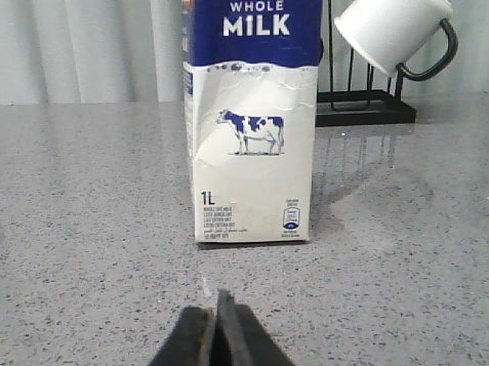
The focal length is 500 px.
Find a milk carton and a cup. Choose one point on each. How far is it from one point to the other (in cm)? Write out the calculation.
Milk carton: pixel (251, 50), depth ≈ 27.3 cm
Cup: pixel (386, 31), depth ≈ 51.2 cm
Gap in the image plane ≈ 18.4 cm
Depth gap = 51.2 − 27.3 = 23.9 cm
Distance = √(gap in the image plane² + depth gap²) = √(18.4² + 23.9²) = 30.2 cm
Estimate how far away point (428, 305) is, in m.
0.261
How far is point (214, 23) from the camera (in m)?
0.267
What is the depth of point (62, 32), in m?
0.711
